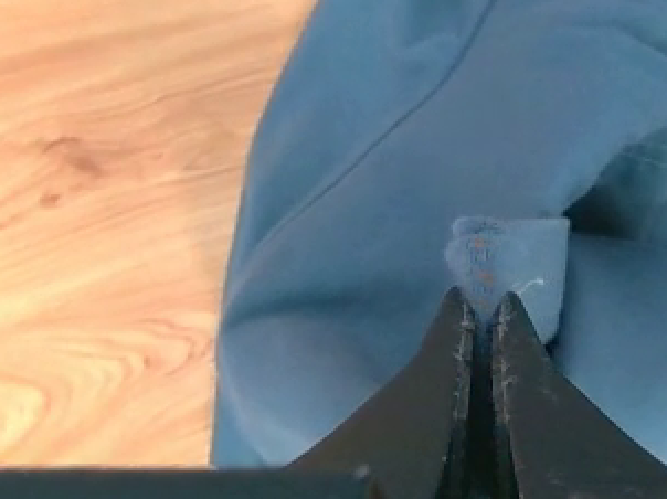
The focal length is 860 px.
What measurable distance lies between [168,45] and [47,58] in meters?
0.048

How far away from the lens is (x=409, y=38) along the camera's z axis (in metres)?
0.297

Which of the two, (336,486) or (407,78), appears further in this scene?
(407,78)

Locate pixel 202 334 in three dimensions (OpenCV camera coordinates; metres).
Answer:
(-0.050, 0.033, 0.357)

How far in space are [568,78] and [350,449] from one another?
186mm

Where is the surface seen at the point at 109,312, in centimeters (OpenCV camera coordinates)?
(-8.6, 2.4, 36.2)

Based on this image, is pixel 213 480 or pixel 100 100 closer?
pixel 213 480

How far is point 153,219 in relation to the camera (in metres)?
0.352

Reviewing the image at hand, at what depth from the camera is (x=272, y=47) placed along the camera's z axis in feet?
1.083

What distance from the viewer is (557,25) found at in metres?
0.253

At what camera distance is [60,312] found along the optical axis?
367 mm

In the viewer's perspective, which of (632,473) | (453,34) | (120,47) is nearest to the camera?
(632,473)

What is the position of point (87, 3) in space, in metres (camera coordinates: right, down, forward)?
(-0.092, -0.094, 0.342)

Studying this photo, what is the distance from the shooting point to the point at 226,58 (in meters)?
0.335

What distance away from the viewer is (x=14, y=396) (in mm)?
377

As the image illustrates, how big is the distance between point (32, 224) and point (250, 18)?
0.119m

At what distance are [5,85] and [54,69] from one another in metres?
0.020

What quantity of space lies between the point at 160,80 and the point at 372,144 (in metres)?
0.095

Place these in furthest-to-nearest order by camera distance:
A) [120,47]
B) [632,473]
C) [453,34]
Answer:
[120,47] → [453,34] → [632,473]

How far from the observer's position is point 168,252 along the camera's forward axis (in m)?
0.353

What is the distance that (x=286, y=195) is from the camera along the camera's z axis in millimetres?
308

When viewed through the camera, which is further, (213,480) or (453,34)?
(453,34)
